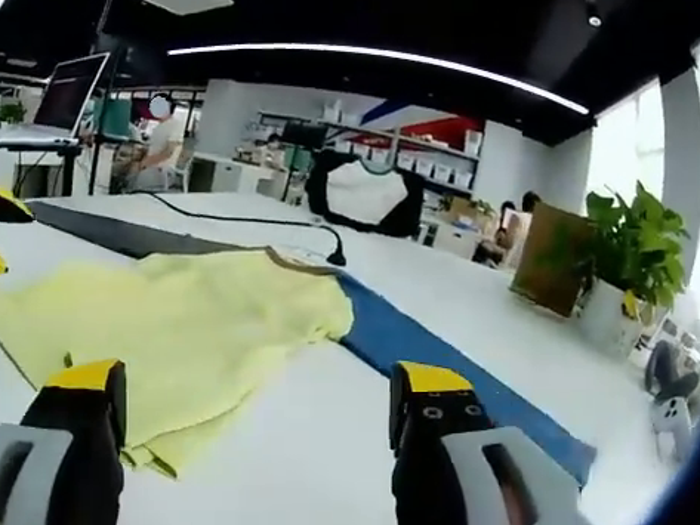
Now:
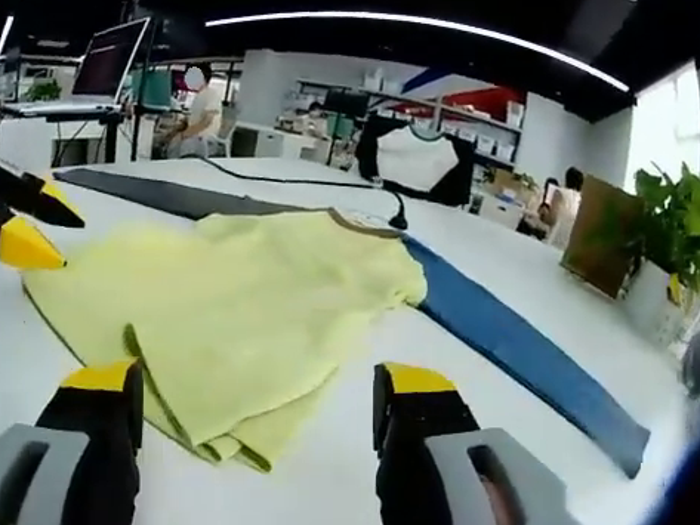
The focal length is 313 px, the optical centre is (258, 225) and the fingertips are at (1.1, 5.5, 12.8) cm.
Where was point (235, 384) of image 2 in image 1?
[155, 404]
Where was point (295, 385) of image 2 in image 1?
[208, 408]
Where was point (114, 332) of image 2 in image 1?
[58, 358]
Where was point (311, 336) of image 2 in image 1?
[228, 367]
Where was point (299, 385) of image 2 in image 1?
[212, 408]
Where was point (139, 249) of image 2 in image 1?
[84, 285]
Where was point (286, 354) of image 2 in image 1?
[203, 381]
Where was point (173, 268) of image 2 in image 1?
[113, 303]
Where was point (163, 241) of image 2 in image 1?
[106, 277]
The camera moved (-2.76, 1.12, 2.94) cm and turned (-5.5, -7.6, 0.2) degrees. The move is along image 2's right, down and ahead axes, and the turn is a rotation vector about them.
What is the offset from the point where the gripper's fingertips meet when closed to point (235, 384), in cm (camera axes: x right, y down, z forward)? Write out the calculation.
Match in image 1: (155, 404)
Lens distortion: too large to triangulate
Depth ≈ 14.5 cm
Right of the camera ≈ -1.2 cm
Down from the camera ≈ 8.2 cm
From the fingertips = (right, down, depth) − fingertips = (-1.2, 8.2, 14.5) − (1.1, 5.5, 12.8) = (-2.3, 2.7, 1.7) cm
Is that point where the fingertips would close? no
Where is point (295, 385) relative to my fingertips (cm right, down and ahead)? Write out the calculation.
Match in image 1: (208, 408)
Lens distortion: too large to triangulate
Depth ≈ 15.1 cm
Right of the camera ≈ 2.0 cm
Down from the camera ≈ 8.6 cm
From the fingertips = (right, down, depth) − fingertips = (2.0, 8.6, 15.1) − (1.1, 5.5, 12.8) = (0.9, 3.1, 2.3) cm
Is that point where the fingertips would close? no
